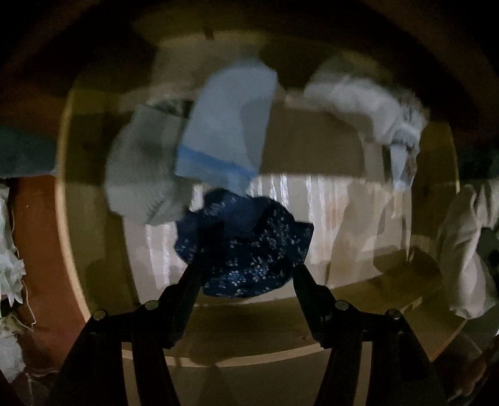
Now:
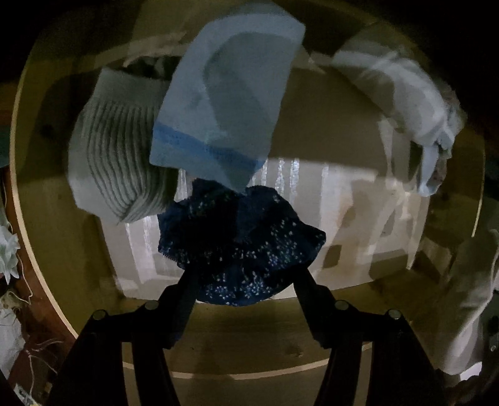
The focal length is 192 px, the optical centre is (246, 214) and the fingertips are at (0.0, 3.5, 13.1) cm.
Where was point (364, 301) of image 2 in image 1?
[364, 298]
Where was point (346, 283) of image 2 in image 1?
[345, 281]
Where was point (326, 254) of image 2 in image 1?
[322, 254]
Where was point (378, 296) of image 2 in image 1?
[378, 291]
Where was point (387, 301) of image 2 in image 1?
[388, 294]
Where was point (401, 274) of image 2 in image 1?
[400, 268]
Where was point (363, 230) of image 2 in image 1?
[351, 229]
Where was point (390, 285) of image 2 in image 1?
[389, 280]
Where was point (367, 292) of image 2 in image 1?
[367, 288]
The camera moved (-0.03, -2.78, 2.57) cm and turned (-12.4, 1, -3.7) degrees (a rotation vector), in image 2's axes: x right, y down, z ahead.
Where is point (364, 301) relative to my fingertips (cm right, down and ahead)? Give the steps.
Same point in image 1: (364, 298)
Lens distortion: significant, but it mostly cancels in the depth
With the camera's turn undone = (364, 298) rotated by (12.4, -1, 3.7) degrees = (348, 258)
Parallax in y = 258 - 301 = -43 px
Pixels from centre = 258 - 214 = 44 px
Depth = (focal length * move down - pixels from centre * move ahead) / parallax = (192 * (-2.78) - 44 * 2.57) / (-43) = (-533.76 - 113.08) / (-43) = -646.84 / (-43) = 15.0 cm
Right of the camera ~ 11.6 cm
Down from the camera ~ 8.6 cm
Offset = (right, down, depth) - fingertips = (11.6, 8.6, 15.0) - (0.0, 3.5, 13.1) = (11.6, 5.1, 1.9) cm
Between the fingers? no
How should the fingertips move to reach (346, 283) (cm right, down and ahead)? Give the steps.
Same point in image 1: (345, 281)
Lens distortion: significant, but it mostly cancels in the depth
With the camera's turn undone = (345, 281) rotated by (12.4, -1, 3.7) degrees = (333, 242)
Parallax in y = 242 - 283 = -41 px
Pixels from centre = 242 - 214 = 28 px
Depth = (focal length * move down - pixels from centre * move ahead) / parallax = (192 * (-2.78) - 28 * 2.57) / (-41) = (-533.76 - 71.96) / (-41) = -605.72 / (-41) = 14.8 cm
Right of the camera ~ 9.0 cm
Down from the camera ~ 6.2 cm
Offset = (right, down, depth) - fingertips = (9.0, 6.2, 14.8) - (0.0, 3.5, 13.1) = (9.0, 2.7, 1.7) cm
Between the fingers? no
